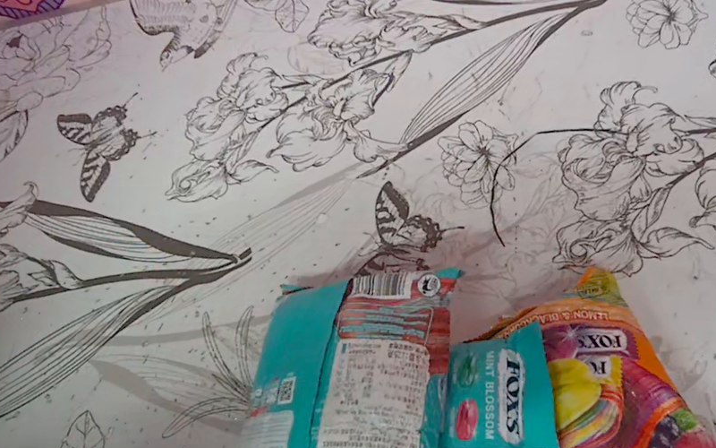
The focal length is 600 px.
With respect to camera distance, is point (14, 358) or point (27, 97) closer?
point (14, 358)

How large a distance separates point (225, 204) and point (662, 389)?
1.008 feet

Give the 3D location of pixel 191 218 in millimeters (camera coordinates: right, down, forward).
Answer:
(-115, -5, 455)

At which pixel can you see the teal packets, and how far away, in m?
(338,443), 0.281 m

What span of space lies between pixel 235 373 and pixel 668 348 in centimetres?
25.6

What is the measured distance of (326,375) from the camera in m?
0.303

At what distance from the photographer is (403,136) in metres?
0.435

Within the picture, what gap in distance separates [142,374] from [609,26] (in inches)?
15.49

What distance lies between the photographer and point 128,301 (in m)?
0.437

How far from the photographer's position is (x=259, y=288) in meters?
0.413

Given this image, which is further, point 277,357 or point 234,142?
point 234,142

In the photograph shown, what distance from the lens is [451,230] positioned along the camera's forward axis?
39.2 centimetres

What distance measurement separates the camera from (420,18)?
483 millimetres

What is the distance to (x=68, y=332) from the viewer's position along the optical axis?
0.439m

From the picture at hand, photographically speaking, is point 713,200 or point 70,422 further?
point 70,422

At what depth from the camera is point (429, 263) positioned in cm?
38.6

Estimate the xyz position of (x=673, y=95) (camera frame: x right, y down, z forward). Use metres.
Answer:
(0.219, -0.083, 0.387)

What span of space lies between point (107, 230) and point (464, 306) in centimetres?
26.7
